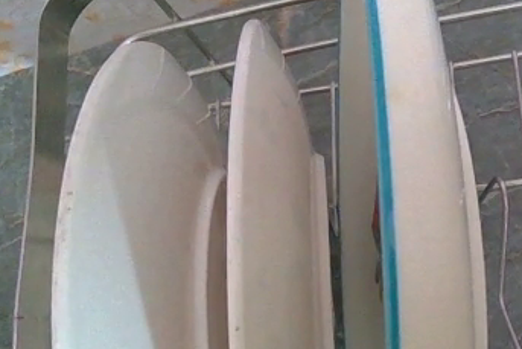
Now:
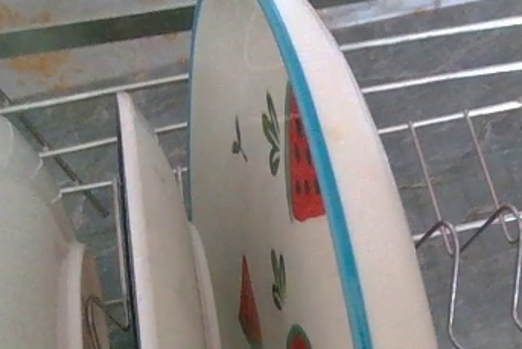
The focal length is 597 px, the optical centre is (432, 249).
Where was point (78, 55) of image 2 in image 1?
out of view
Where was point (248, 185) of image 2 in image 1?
hidden
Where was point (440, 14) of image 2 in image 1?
out of view
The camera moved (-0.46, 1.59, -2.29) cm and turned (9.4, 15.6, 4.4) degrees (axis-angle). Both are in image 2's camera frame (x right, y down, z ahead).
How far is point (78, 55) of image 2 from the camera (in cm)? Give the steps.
Match in image 1: out of view, so can't triangulate
Depth by eye ≈ 31.9 cm
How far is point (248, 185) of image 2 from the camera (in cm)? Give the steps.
Match in image 1: hidden, so can't triangulate
Depth by eye ≈ 16.0 cm
